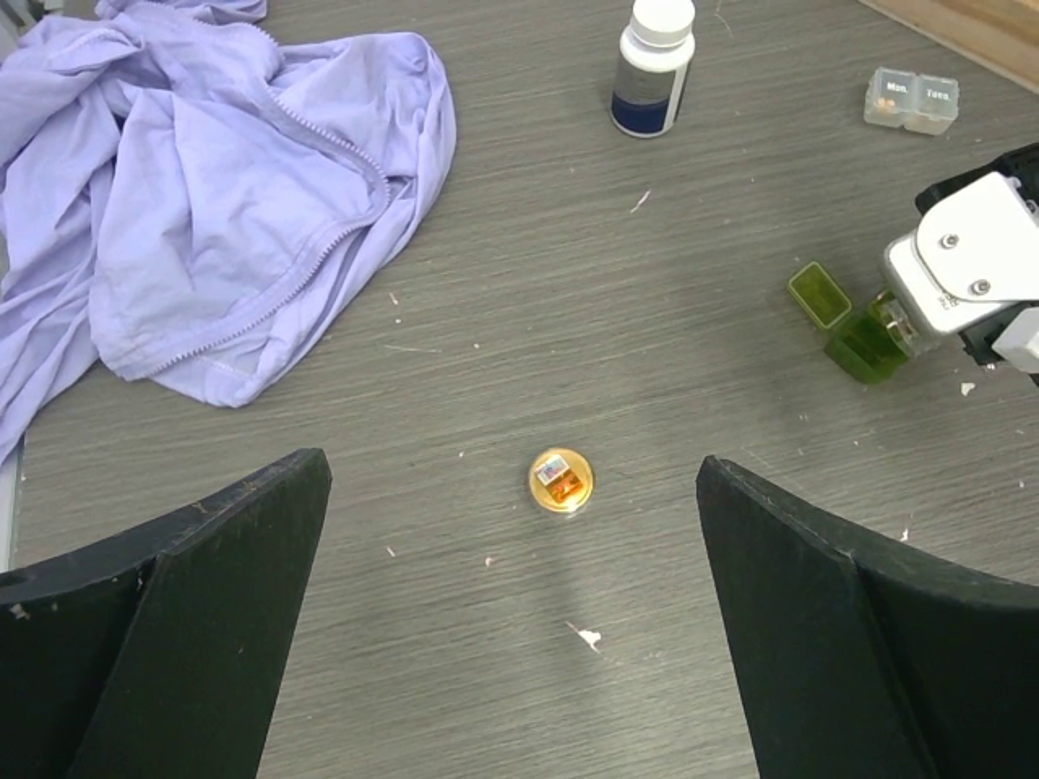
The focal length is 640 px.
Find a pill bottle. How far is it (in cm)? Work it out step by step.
Location: (658, 47)
Endpoints: (619, 62), (688, 72)
Span in pixels = √((688 − 619)² + (72 − 62)²) = 70 px
Actual span ≈ 4.6 cm
Depth = focal length × actual span / span in pixels = 640 × 4.6 / 70 = 42.1 cm
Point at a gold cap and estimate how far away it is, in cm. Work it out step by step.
Location: (560, 479)
Endpoints: (528, 480), (593, 480)
Span in pixels = 593 − 528 = 65 px
Actual span ≈ 3.7 cm
Depth = focal length × actual span / span in pixels = 640 × 3.7 / 65 = 36.4 cm
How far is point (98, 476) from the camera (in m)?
0.386
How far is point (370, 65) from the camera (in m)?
0.444
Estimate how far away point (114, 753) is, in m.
0.074
